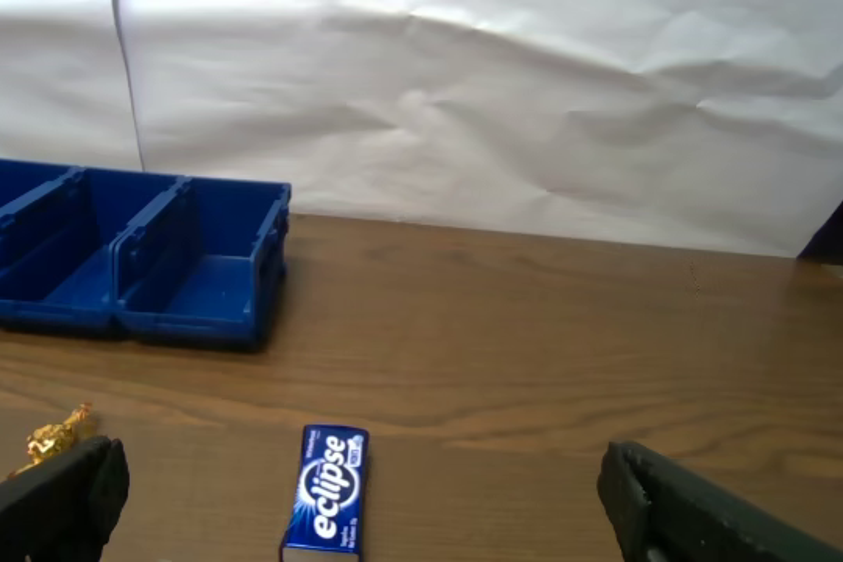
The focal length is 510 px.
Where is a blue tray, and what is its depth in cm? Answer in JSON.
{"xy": [186, 283], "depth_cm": 45.3}
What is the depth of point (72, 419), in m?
0.295
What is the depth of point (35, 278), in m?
0.401
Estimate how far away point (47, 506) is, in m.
0.073
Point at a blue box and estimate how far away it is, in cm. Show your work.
Pixel: (325, 525)
Edge pixels: (296, 492), (363, 497)
Span in the image = √((363 − 296)² + (497 − 492)²) = 67 px
Physical span ≈ 3.4 cm
Depth = focal length × physical span / span in the image = 510 × 3.4 / 67 = 25.9 cm
